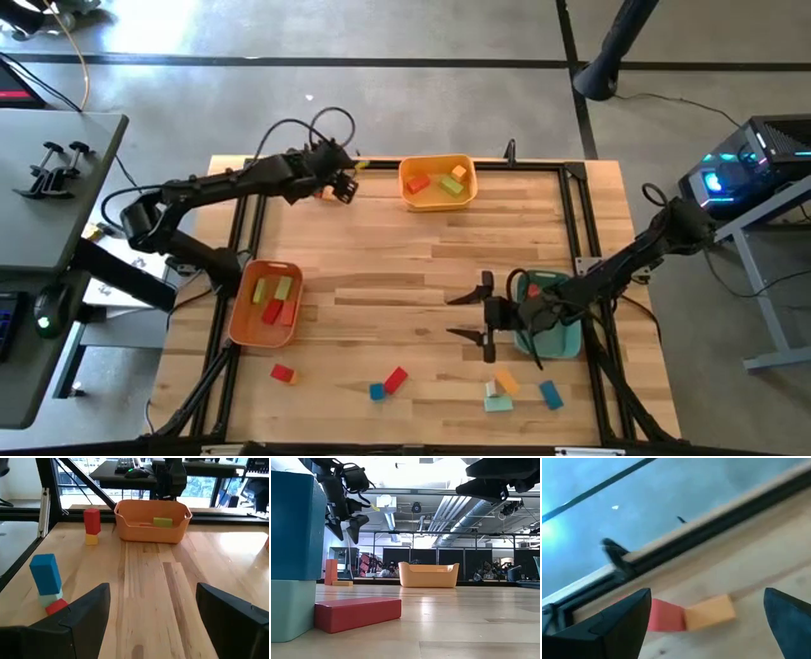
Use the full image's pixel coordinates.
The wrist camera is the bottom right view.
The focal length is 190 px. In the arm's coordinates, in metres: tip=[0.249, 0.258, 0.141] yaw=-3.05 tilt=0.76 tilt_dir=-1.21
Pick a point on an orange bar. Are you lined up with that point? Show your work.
Orange bar: at (708, 611)
Going straight down, the gripper lands at: (729, 620)
Gap right in the image ≈ -0.025 m
Gap up in the image ≈ 0.012 m
Image right, in the arm's axes = (cos(yaw), sin(yaw)) = (cos(-3.05), sin(-3.05)) = (-0.996, -0.091)
Image up, in the arm's axes = (-sin(yaw), cos(yaw)) = (0.091, -0.996)
Move = gap right × image right + gap up × image up = -0.025 × (-0.996, -0.091) + 0.012 × (0.091, -0.996) = (0.026, -0.010) m
New position = tip + move = (0.249, 0.258) + (0.026, -0.010) = (0.275, 0.248) m
Distance to move = √(0.026² + (-0.010)²) = 0.028 m
Lined up (within 0.02 m)? 0.028 ≥ 0.02, so no
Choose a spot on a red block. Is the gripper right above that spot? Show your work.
Red block: at (664, 616)
Going straight down, the gripper lands at: (729, 620)
Gap right in the image ≈ -0.058 m
Gap up in the image ≈ 0.000 m
Image right, in the arm's axes = (cos(yaw), sin(yaw)) = (cos(-3.05), sin(-3.05)) = (-0.996, -0.091)
Image up, in the arm's axes = (-sin(yaw), cos(yaw)) = (0.091, -0.996)
Move = gap right × image right + gap up × image up = -0.058 × (-0.996, -0.091) + 0.000 × (0.091, -0.996) = (0.058, 0.005) m
New position = tip + move = (0.249, 0.258) + (0.058, 0.005) = (0.307, 0.263) m
Distance to move = √(0.058² + 0.005²) = 0.058 m
Lined up (within 0.02 m)? 0.058 ≥ 0.02, so no
